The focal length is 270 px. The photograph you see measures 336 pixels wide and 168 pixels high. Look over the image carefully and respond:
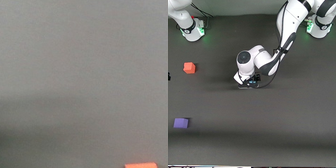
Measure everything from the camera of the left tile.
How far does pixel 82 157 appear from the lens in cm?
54.5

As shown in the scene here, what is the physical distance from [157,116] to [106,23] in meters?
0.196

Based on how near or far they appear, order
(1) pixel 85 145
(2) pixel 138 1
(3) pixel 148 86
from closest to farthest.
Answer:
(2) pixel 138 1 < (3) pixel 148 86 < (1) pixel 85 145

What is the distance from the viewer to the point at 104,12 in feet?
1.563

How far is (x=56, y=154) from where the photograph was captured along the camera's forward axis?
550 mm

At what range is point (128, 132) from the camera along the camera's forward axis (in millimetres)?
523

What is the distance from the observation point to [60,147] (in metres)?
0.545

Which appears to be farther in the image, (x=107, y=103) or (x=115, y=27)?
(x=107, y=103)

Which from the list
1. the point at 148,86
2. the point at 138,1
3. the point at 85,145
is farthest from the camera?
the point at 85,145

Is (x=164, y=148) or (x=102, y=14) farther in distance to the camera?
(x=164, y=148)

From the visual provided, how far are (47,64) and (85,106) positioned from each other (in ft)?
0.349

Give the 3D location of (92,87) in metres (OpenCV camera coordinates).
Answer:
(0.016, 0.006, 0.510)

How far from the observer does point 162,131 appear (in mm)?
516

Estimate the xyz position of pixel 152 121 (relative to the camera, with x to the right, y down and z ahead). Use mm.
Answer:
(130, 72, 513)

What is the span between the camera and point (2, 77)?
0.524 m

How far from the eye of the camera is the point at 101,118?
0.522 meters

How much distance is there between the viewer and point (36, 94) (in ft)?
1.722

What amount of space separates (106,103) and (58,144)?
5.00 inches

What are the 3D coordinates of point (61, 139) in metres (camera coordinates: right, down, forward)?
(-0.045, 0.109, 0.541)

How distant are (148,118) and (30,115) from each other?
227mm

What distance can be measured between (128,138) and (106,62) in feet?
0.505

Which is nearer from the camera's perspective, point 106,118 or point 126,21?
point 126,21

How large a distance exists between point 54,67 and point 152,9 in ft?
0.666
